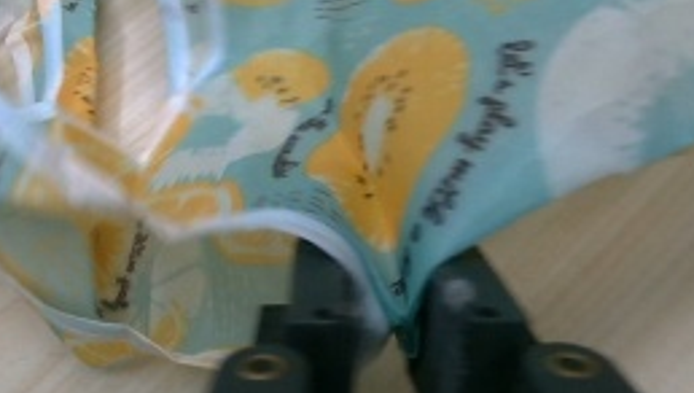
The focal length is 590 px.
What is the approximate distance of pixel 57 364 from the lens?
0.487 feet

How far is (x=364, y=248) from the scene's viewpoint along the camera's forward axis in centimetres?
9.5

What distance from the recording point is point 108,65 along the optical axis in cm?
19.7

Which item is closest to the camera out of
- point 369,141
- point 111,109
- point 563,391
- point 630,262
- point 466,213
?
point 563,391

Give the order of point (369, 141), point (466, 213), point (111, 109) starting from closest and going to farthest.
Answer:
point (466, 213) → point (369, 141) → point (111, 109)

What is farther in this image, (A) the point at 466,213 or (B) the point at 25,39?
(B) the point at 25,39

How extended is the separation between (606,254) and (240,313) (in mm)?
84

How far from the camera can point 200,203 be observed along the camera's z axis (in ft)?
0.41

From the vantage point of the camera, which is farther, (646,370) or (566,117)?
(646,370)

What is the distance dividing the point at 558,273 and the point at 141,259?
96 mm

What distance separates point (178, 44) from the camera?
0.19 metres

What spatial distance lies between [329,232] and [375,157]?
2.1cm

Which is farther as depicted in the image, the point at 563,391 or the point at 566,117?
the point at 566,117

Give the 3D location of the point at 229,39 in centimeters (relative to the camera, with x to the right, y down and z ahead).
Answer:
(-3.6, -4.8, 18.3)

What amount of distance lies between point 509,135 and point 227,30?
0.385 ft

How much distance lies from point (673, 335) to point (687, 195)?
0.04 m

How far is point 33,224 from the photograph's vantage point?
140 mm

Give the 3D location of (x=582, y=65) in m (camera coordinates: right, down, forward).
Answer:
(0.041, -0.023, 0.104)

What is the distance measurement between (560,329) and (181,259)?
0.09 m

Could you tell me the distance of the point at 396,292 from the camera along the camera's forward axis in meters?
0.09

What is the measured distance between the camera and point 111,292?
0.431 ft

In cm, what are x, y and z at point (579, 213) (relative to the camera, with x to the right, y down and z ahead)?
(5.6, 0.4, 14.2)

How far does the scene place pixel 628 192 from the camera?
143 mm
